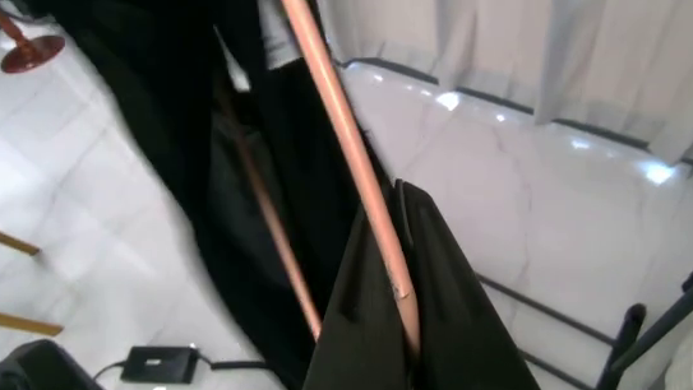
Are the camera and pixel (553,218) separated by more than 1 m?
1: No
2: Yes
2
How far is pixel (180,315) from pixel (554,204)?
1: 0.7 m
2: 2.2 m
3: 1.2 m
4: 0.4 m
3
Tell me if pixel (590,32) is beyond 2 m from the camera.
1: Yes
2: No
2
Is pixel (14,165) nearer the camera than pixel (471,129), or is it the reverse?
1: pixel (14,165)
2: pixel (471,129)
2
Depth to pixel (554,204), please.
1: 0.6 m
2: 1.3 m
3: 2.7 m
2
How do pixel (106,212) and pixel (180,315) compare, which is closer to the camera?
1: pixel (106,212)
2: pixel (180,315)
2
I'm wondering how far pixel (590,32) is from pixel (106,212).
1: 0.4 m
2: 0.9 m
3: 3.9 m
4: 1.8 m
4
